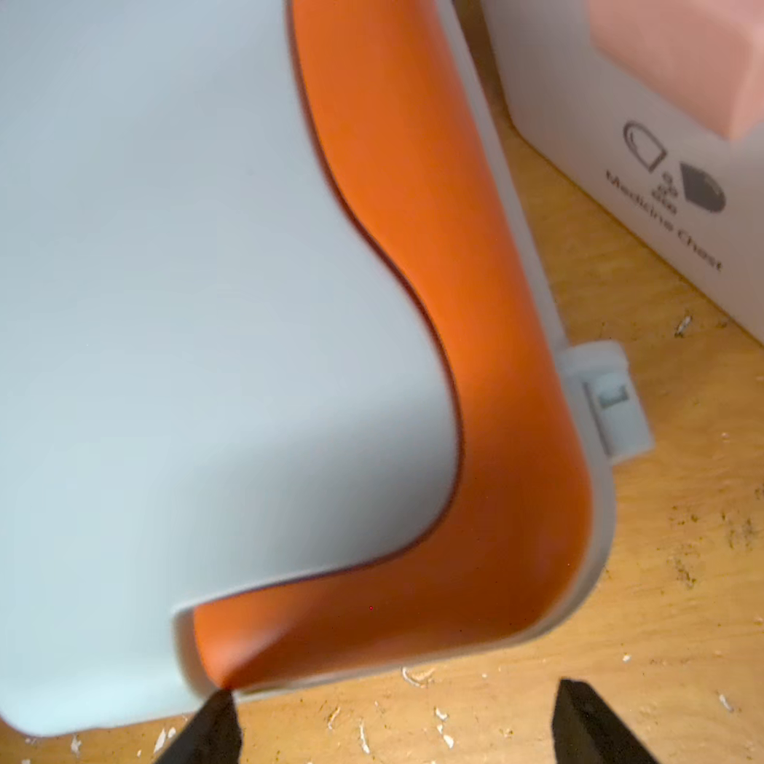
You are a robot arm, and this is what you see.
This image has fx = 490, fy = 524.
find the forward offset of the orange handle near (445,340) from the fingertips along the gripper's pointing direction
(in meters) 0.021 meters
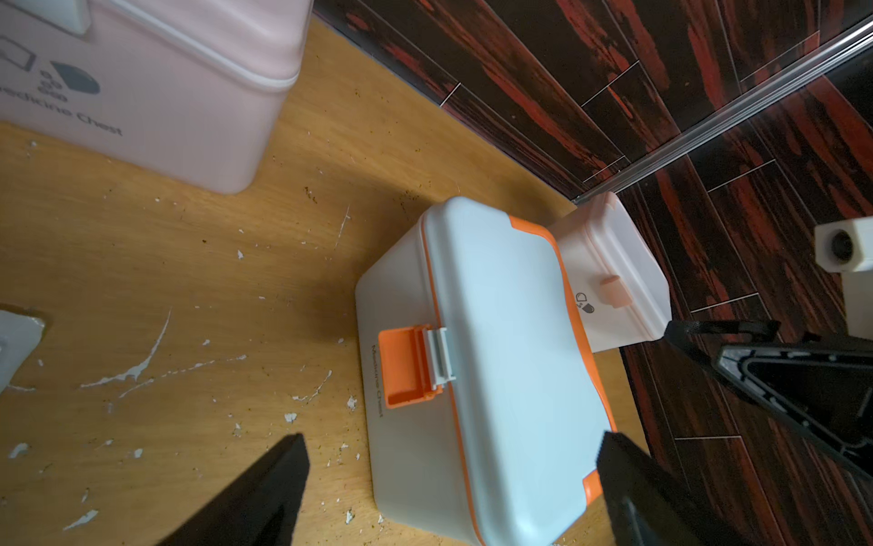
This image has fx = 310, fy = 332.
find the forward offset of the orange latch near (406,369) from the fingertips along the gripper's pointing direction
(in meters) 0.091 meters
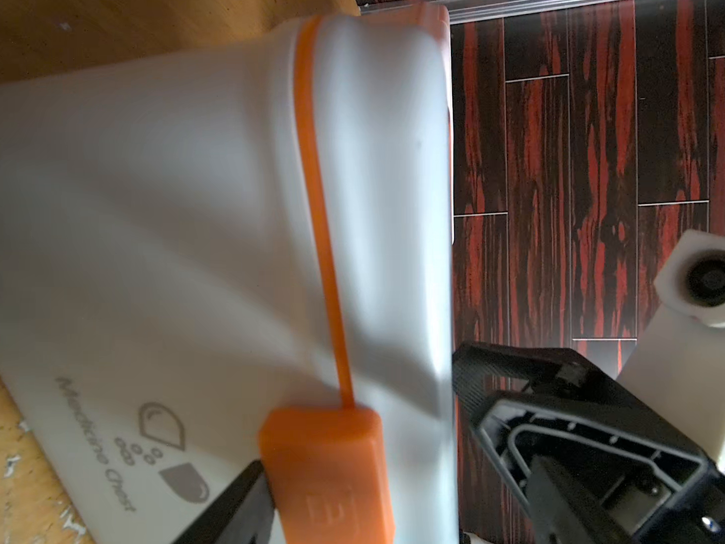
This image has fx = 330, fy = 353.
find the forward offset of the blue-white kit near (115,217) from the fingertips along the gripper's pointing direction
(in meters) 0.021 meters
